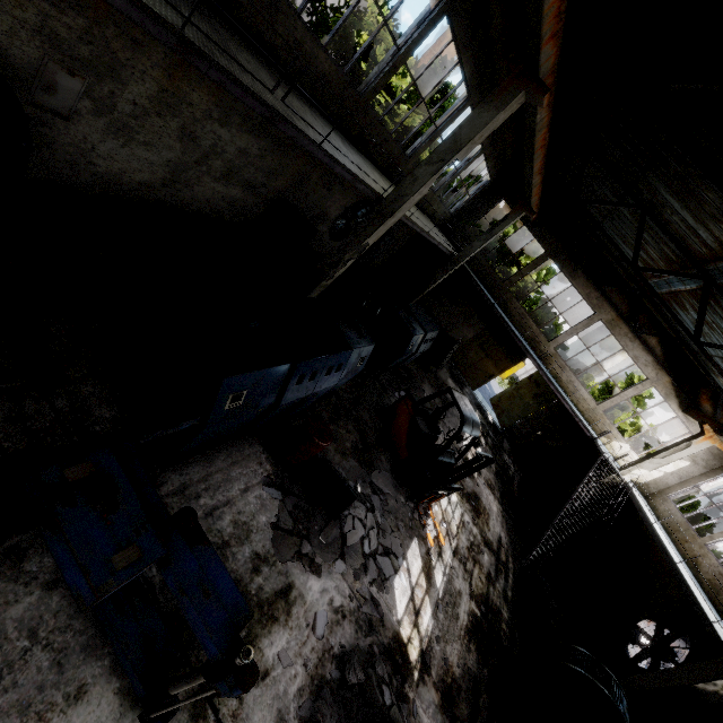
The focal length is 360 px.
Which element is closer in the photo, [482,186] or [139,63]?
[139,63]

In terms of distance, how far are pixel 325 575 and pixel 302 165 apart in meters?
9.88

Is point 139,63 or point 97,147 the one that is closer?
point 139,63

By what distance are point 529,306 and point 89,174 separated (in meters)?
42.7

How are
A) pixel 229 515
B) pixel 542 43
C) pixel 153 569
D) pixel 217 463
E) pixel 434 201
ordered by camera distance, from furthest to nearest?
pixel 434 201, pixel 542 43, pixel 217 463, pixel 229 515, pixel 153 569

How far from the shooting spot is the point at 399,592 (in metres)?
7.29

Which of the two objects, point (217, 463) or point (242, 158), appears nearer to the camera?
point (217, 463)

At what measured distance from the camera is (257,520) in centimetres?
581

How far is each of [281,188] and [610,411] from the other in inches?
1624

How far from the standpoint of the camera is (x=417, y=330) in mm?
13156

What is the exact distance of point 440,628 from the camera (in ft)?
24.8

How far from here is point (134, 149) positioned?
6945 mm

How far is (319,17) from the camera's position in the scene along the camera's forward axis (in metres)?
17.2

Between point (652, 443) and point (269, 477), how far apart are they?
4813 centimetres

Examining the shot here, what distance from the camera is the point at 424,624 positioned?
23.9 feet

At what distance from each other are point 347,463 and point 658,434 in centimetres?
7449

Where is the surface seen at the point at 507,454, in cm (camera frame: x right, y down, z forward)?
(790, 504, 1953)

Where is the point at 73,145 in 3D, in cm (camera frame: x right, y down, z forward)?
(-499, -375, 627)

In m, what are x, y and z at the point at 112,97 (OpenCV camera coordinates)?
(-4.13, -4.38, 6.00)

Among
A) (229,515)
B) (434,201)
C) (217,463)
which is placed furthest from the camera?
(434,201)

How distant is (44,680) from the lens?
3.26 metres

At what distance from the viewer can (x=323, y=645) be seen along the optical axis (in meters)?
5.43

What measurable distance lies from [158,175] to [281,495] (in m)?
7.10
